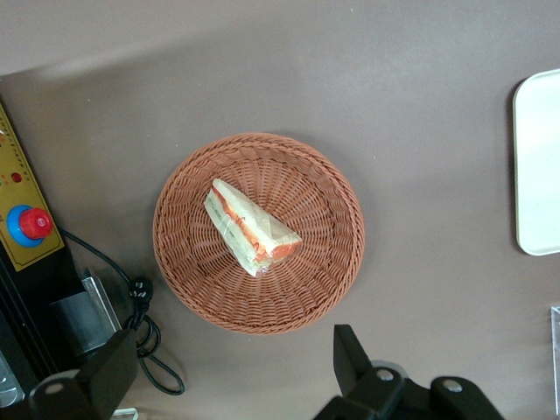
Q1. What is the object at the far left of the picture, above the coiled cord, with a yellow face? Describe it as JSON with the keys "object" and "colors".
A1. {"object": "machine or control box", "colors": ["yellow", "black"]}

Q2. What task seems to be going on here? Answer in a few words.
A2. Handling a sandwich in a basket

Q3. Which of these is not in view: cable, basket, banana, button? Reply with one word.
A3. Banana

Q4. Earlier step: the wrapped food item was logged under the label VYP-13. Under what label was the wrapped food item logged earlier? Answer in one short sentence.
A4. It was logged under the label VYP-13.

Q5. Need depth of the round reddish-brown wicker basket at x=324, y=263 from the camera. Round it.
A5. 20 in

